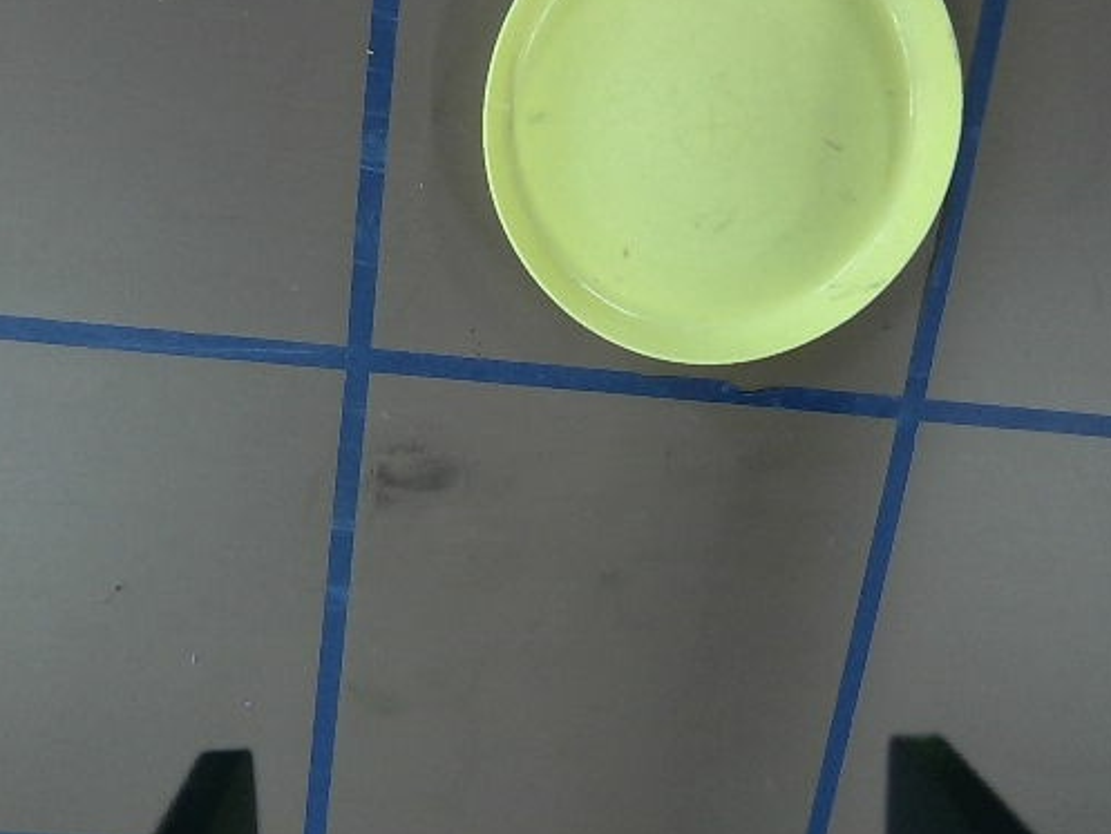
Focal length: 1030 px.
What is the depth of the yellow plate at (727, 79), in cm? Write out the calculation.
True size ≈ 18.5 cm
Edge pixels: (512, 7), (934, 218)
Apparent size = √((934 - 512)² + (218 - 7)²) = 472 px
Distance = focal length × true size / apparent size = 1030 × 18.5 / 472 = 40.4 cm
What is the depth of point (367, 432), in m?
0.431
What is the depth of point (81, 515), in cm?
43.1
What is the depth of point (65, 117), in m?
0.392
